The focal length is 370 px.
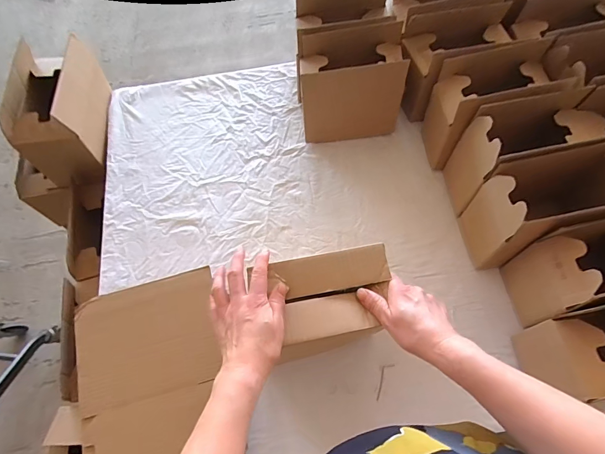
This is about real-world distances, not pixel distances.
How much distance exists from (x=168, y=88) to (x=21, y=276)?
1.148 meters

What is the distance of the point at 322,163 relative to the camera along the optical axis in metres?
0.779

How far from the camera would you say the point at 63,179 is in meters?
0.822

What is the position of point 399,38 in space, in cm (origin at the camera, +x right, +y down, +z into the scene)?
(19.0, -36.9, 73.4)

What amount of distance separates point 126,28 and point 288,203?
1916 mm

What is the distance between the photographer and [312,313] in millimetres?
474

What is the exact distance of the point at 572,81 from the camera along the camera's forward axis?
24.41 inches

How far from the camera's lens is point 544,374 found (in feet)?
1.679

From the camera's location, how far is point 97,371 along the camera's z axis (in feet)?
1.872

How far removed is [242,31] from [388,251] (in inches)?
70.18

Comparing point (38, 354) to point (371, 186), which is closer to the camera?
point (371, 186)

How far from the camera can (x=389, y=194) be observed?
747mm

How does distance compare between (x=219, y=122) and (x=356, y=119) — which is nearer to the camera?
(x=356, y=119)

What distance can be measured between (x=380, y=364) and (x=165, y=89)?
77.1 centimetres

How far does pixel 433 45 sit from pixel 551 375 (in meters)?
0.604

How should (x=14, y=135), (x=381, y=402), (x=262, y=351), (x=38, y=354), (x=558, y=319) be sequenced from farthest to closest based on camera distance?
(x=38, y=354), (x=14, y=135), (x=381, y=402), (x=558, y=319), (x=262, y=351)

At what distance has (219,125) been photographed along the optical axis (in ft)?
2.728

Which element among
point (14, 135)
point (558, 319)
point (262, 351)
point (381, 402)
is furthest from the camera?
point (14, 135)

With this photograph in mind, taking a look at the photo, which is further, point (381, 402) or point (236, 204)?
point (236, 204)

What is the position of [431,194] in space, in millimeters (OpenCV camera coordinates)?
(258, -64, 744)

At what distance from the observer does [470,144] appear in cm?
64.6

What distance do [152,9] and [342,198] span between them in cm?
201.8

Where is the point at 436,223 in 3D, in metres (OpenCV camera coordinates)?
(0.257, -0.007, 0.714)
